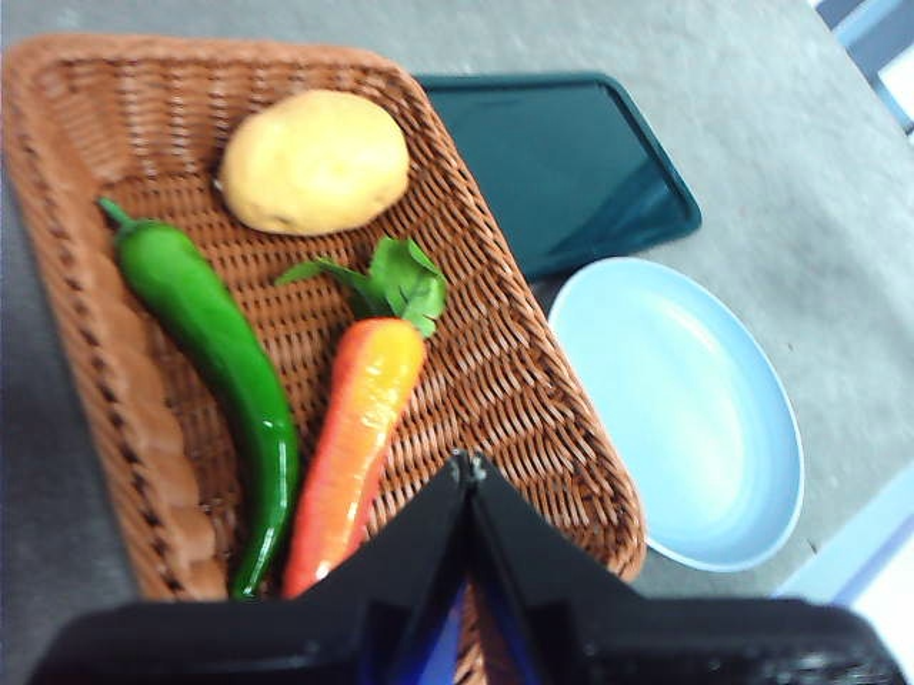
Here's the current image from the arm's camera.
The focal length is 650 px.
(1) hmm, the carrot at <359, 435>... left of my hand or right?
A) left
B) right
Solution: A) left
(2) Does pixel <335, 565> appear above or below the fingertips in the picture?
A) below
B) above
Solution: A) below
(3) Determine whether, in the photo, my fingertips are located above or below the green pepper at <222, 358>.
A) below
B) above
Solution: A) below
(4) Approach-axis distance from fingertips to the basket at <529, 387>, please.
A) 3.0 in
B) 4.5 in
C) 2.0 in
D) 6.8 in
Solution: D) 6.8 in
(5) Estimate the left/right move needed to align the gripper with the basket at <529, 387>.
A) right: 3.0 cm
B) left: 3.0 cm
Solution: A) right: 3.0 cm
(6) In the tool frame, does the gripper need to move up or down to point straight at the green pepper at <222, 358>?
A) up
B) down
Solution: B) down
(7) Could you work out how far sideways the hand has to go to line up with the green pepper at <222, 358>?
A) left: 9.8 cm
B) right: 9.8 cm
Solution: A) left: 9.8 cm
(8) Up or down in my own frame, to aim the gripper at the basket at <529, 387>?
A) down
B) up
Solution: A) down
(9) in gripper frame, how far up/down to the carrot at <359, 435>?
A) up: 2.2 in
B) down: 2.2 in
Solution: B) down: 2.2 in
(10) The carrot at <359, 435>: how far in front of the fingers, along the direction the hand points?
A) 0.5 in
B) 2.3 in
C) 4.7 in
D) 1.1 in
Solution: C) 4.7 in
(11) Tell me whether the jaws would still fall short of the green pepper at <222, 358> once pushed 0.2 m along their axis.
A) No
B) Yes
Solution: A) No
